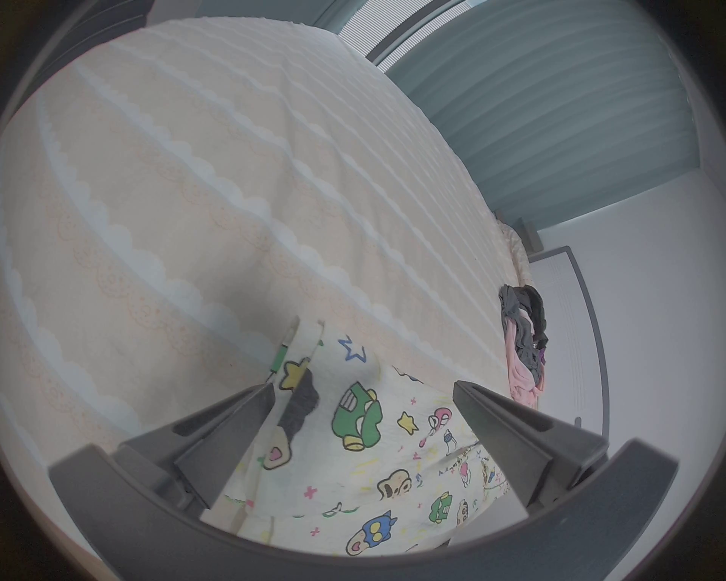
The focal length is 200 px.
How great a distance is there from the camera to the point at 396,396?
16.6 centimetres

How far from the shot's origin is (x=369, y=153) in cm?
26.1

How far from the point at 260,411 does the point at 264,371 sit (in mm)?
36

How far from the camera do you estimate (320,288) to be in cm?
15.1

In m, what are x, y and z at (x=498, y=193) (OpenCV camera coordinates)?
(1.064, -0.758, 1.249)

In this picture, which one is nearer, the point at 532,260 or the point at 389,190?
the point at 389,190

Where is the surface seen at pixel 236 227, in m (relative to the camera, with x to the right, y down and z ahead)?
(-0.086, -0.043, 0.116)

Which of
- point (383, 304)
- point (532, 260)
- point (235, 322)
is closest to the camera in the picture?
point (235, 322)

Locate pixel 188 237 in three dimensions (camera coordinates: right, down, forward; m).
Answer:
(-0.108, -0.033, 0.094)

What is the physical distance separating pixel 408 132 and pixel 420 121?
30.8cm

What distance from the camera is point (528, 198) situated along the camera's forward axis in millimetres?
1184

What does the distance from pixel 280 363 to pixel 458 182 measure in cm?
81.0

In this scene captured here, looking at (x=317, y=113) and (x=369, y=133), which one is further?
(x=369, y=133)

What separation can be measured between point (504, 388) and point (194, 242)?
65.3 centimetres

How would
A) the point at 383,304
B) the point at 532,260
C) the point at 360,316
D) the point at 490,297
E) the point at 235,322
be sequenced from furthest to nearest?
the point at 532,260
the point at 490,297
the point at 383,304
the point at 360,316
the point at 235,322

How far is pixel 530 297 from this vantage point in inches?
25.00

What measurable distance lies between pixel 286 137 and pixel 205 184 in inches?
4.23

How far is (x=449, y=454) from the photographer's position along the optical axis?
0.205 m

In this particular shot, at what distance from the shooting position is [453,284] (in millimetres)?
322

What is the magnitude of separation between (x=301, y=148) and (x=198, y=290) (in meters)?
0.172

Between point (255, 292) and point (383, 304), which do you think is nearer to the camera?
point (255, 292)

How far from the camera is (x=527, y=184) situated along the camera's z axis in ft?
3.558

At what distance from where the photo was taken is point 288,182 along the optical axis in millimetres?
153
